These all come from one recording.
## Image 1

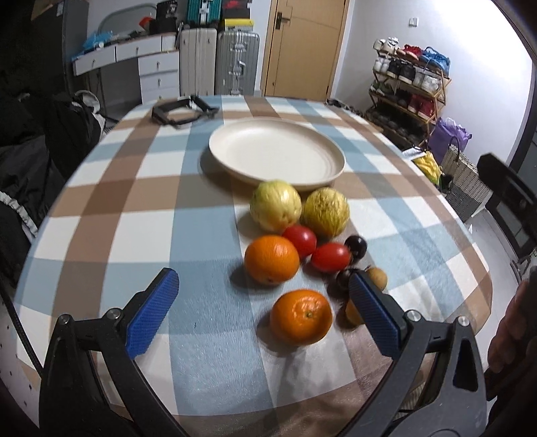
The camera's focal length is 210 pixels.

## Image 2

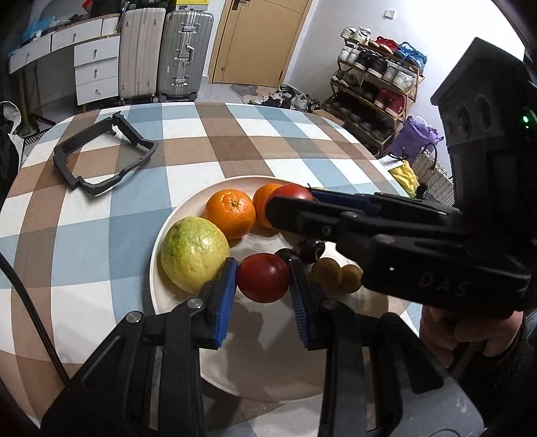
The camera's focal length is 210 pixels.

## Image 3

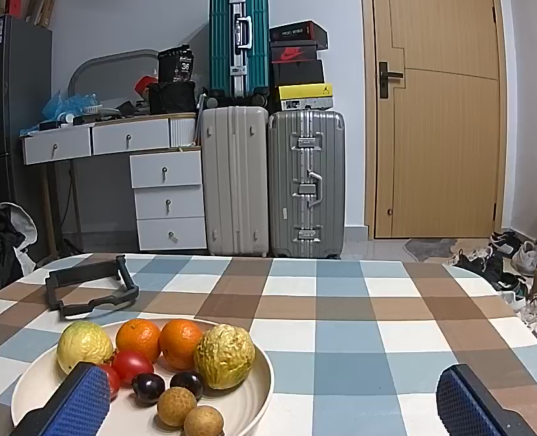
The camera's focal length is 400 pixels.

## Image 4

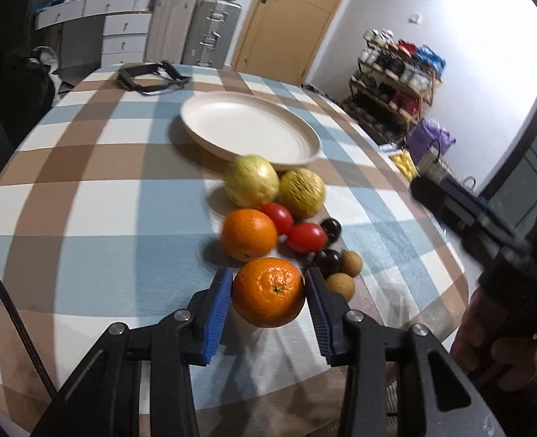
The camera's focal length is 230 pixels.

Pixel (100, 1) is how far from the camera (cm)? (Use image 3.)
The distance between the camera and pixel (100, 1) comes out to 204.9 cm.
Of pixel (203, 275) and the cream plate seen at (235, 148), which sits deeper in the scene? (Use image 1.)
Ranking pixel (203, 275) and the cream plate seen at (235, 148) by depth, the farther comes out as the cream plate seen at (235, 148).
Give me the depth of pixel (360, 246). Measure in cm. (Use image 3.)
Relative to the camera, pixel (360, 246) sits at a depth of 218.7 cm.
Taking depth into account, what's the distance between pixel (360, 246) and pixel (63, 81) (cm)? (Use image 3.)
The Euclidean distance from pixel (360, 246) to pixel (63, 81) measures 207.6 cm.
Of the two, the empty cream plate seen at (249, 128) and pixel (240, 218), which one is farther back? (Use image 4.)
Between the empty cream plate seen at (249, 128) and pixel (240, 218), the more distant from the lens is the empty cream plate seen at (249, 128).
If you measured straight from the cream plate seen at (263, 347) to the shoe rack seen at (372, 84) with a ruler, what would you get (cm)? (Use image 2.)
A straight line from the cream plate seen at (263, 347) to the shoe rack seen at (372, 84) would be 171.9 cm long.
